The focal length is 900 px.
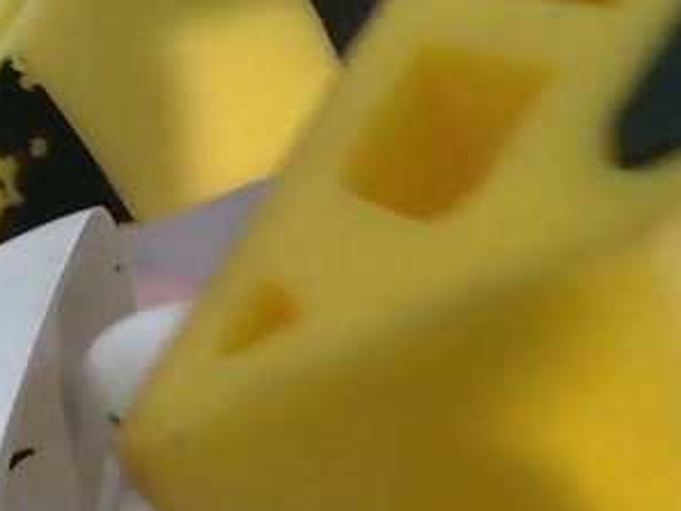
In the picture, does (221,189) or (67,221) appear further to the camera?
(221,189)

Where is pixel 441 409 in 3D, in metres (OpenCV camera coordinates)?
(0.005, 0.008, 0.045)

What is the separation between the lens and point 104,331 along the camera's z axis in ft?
0.252

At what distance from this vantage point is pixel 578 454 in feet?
0.148

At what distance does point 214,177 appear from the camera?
11.7cm

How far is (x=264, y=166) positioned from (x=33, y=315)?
63mm

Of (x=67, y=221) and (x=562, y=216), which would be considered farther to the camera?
(x=67, y=221)

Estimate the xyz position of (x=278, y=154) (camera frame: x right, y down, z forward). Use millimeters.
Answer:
(-9, -14, 122)

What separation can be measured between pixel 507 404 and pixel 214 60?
0.258 feet

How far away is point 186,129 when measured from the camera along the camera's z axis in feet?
0.369

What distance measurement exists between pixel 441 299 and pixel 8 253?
4.1cm

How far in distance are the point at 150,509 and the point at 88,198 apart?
5.1cm

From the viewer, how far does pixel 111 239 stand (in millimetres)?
83

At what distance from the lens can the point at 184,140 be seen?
4.44 inches

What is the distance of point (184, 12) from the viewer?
4.25 inches

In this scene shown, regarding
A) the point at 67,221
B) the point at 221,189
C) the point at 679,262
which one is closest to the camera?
the point at 679,262

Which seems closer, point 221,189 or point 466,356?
point 466,356

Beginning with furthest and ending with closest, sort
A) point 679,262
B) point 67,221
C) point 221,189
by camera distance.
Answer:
point 221,189, point 67,221, point 679,262

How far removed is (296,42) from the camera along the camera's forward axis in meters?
0.119

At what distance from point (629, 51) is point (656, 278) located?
0.011 m

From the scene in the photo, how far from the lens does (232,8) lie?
0.112 m

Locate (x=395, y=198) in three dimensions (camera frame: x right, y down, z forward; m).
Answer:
(0.003, -0.003, 0.054)
